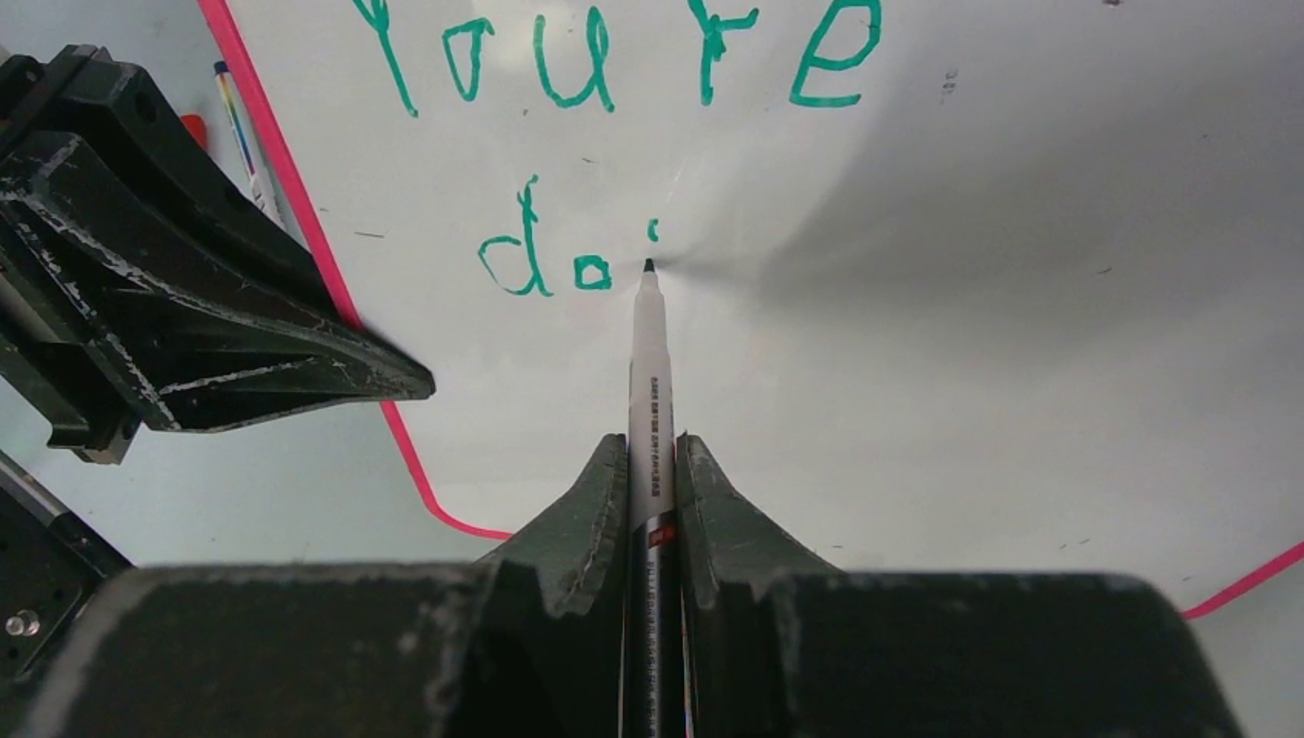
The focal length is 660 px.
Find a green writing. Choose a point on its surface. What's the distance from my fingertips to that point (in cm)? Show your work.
Where the fingertips would meet: pixel (655, 448), depth ~ 14.9 cm
Green writing: pixel (812, 62), depth ~ 13.9 cm
Ahead = object depth - fingertip depth = 13.9 - 14.9 = -1.0 cm
Right of the fingertips ~ 3.3 cm
Down from the fingertips ~ -8.3 cm
Total distance = sqrt(ahead**2 + right**2 + down**2) = sqrt((-1.0)**2 + 3.3**2 + (-8.3)**2) = 9.0 cm
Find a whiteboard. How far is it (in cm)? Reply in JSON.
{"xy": [957, 192], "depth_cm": 15.7}
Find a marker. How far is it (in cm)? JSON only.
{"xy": [654, 634], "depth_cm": 10.0}
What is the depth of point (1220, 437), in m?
0.205
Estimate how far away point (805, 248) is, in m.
0.175
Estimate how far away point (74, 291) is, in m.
0.167
